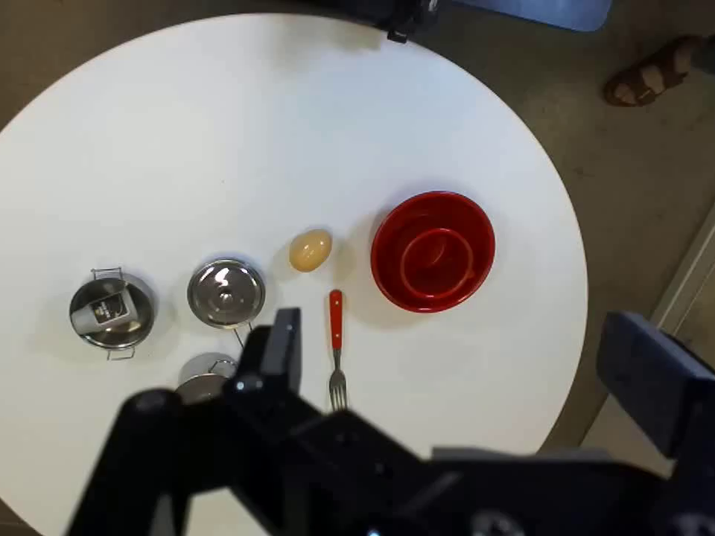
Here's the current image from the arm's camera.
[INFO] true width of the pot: 10.0 centimetres.
